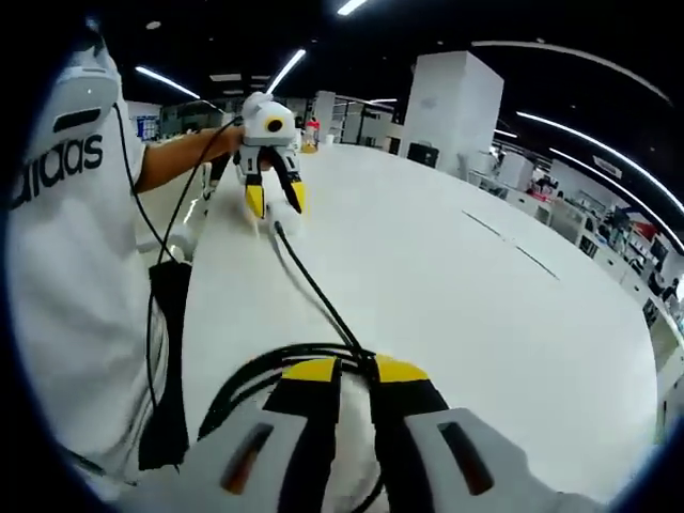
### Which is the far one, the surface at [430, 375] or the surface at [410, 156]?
The surface at [410, 156]

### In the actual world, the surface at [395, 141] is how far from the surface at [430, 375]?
4.16 metres

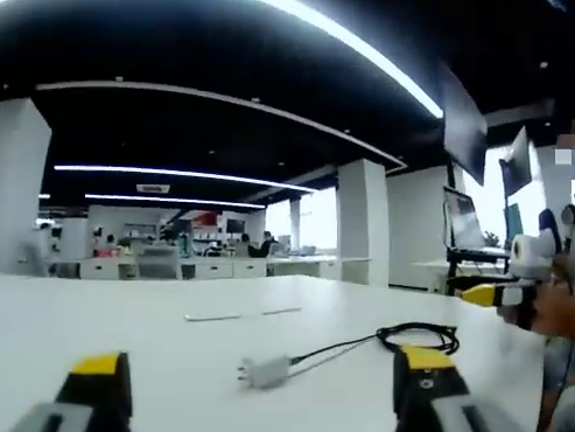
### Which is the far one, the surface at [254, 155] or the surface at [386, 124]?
The surface at [254, 155]

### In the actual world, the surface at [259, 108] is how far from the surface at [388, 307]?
2.88 metres

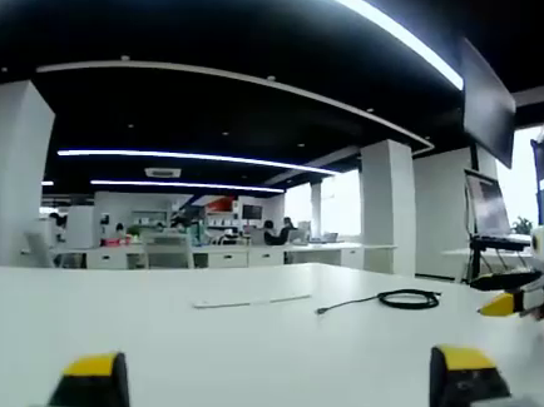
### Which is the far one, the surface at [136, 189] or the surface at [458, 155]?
The surface at [136, 189]

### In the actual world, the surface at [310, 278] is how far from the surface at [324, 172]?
5.37 metres

